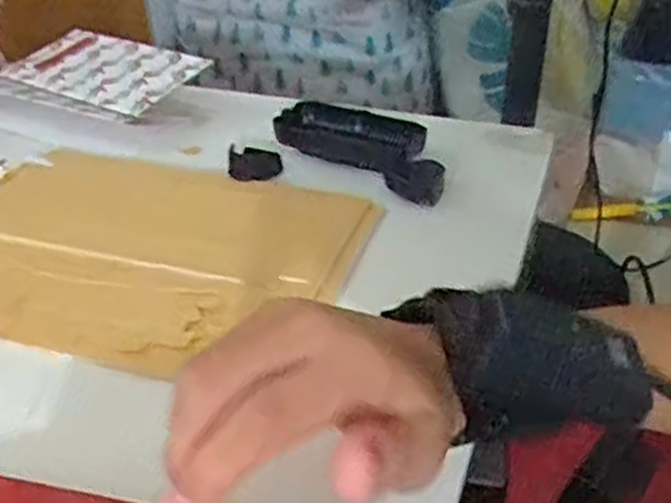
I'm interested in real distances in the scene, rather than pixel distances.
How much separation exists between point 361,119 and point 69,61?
10.26 inches

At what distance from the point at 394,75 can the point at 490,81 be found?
181 mm

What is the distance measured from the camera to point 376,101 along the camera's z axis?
1.45m

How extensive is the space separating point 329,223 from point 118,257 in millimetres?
134

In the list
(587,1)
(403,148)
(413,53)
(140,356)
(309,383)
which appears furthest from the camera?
(413,53)

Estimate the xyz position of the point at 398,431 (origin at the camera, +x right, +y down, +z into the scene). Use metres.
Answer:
(0.018, 0.053, 0.224)

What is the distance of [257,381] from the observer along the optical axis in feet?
0.71

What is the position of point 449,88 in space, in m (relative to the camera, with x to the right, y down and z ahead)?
(0.225, -0.322, 1.494)

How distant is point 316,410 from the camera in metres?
0.21

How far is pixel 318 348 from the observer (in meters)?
0.23

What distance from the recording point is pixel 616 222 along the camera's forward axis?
4.737ft

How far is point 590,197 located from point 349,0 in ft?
1.92

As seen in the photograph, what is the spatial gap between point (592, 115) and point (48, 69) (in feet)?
3.46

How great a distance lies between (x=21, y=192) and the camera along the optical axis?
1.662 feet

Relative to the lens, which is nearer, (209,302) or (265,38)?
(209,302)

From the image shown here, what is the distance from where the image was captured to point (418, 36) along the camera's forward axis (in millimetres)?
1397

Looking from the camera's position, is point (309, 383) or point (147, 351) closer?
point (309, 383)

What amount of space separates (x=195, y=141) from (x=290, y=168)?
0.09 m

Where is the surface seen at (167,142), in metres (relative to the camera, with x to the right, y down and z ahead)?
(-0.127, -0.082, 0.570)

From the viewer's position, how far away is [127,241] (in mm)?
461

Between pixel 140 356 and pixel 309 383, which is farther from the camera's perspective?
pixel 140 356

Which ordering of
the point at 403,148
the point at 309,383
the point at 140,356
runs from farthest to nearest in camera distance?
the point at 403,148 > the point at 140,356 > the point at 309,383

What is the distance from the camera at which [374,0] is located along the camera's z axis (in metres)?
1.33
